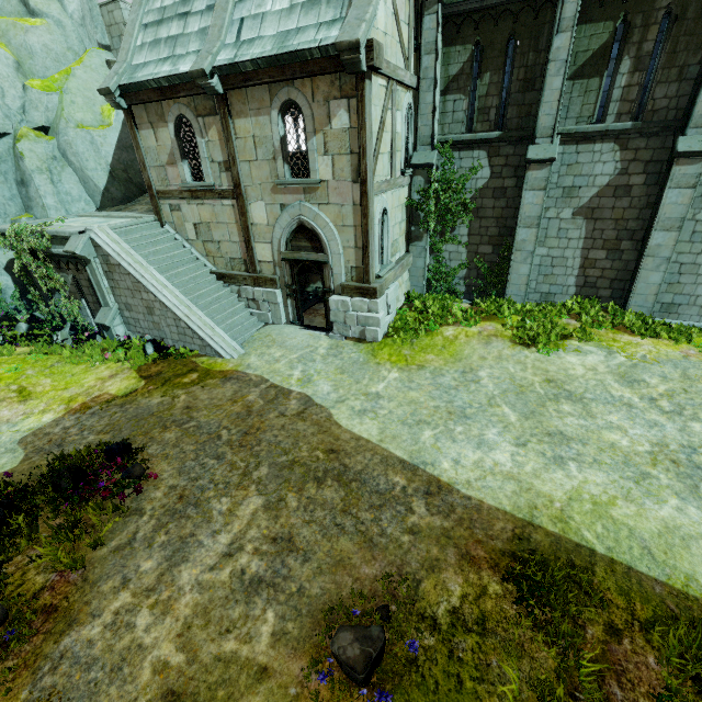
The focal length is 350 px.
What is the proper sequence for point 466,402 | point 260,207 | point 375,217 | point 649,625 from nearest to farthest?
point 649,625 → point 466,402 → point 375,217 → point 260,207

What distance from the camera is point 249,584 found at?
527 cm

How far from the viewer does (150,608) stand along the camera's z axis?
5.00 m

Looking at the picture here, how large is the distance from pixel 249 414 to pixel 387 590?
199 inches

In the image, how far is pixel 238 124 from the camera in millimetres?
10141

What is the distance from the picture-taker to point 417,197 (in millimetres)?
12828

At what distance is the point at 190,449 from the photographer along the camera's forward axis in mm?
7730

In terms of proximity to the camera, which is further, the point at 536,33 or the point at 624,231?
the point at 624,231

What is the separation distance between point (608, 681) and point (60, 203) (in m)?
21.4

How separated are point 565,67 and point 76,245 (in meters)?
15.3

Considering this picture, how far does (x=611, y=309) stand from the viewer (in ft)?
37.1

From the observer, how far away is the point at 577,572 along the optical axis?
16.3 ft

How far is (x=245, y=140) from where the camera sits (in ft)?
33.8

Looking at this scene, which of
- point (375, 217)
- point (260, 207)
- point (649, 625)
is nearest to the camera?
point (649, 625)

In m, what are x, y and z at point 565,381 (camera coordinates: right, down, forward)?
(5.52, 0.78, 9.03)

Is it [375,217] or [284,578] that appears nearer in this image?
[284,578]

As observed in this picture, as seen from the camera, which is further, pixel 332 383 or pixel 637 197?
pixel 637 197

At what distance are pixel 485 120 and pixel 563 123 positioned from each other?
2317 mm

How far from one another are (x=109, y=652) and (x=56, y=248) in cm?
1272

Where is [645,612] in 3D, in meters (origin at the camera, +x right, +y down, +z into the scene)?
(3.88, 3.45, 4.63)

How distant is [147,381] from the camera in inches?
404

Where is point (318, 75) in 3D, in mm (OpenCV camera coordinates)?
(-794, -6766, 8609)

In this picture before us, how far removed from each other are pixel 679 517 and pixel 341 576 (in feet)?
18.3
